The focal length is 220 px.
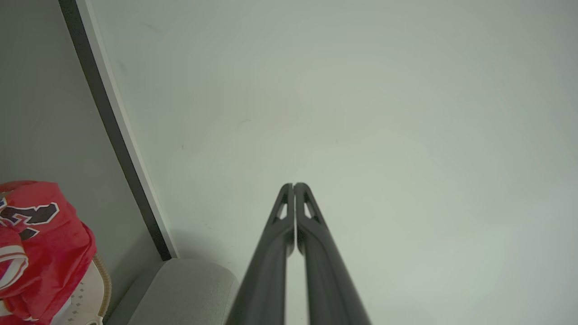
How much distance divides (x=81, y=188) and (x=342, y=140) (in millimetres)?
660

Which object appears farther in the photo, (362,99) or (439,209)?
(439,209)

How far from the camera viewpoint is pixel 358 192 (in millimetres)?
673

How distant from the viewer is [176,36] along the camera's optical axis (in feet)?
1.541

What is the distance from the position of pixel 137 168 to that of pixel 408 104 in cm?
75.8

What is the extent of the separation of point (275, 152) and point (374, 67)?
1.042ft

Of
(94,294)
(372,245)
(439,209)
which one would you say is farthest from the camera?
(372,245)

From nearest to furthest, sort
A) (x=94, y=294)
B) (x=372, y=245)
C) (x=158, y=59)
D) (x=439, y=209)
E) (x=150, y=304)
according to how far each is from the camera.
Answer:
1. (x=94, y=294)
2. (x=158, y=59)
3. (x=150, y=304)
4. (x=439, y=209)
5. (x=372, y=245)

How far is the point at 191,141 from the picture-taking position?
596 mm

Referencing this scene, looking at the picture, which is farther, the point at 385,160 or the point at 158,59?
the point at 385,160

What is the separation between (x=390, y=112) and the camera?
0.545 m

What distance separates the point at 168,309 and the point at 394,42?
33.09 inches

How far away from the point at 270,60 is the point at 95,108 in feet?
1.522

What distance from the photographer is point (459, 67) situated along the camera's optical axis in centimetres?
48.5

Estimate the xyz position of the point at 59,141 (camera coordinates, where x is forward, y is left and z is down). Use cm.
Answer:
(45.4, 50.0, -6.7)

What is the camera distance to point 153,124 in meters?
0.574

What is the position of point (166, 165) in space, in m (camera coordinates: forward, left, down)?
(0.638, 0.360, -0.018)

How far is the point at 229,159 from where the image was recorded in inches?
24.52

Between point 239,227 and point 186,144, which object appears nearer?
point 186,144

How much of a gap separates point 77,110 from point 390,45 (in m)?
0.731

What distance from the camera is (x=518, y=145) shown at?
566 mm

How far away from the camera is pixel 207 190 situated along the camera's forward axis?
679mm

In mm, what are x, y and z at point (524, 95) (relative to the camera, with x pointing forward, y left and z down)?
(505, -573, -186)
